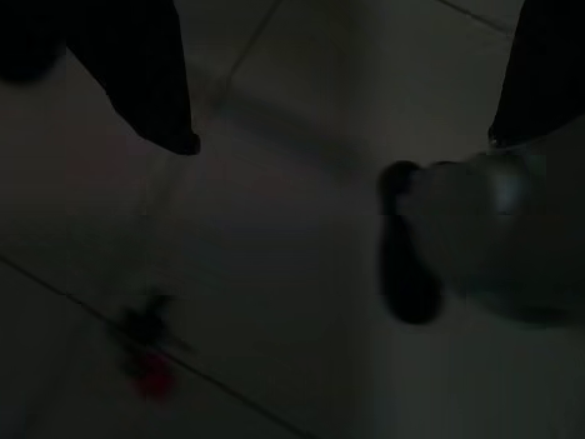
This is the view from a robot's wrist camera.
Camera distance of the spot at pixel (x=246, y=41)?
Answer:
61.0 centimeters
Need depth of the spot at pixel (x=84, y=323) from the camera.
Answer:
58.4 centimeters
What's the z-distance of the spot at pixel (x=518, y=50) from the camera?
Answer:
8.9 centimeters
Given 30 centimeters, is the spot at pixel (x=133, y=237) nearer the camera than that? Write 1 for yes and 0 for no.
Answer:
0
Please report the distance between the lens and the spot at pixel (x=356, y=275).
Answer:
56.5 centimeters
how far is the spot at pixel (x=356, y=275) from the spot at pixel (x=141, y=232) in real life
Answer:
24.8 centimeters
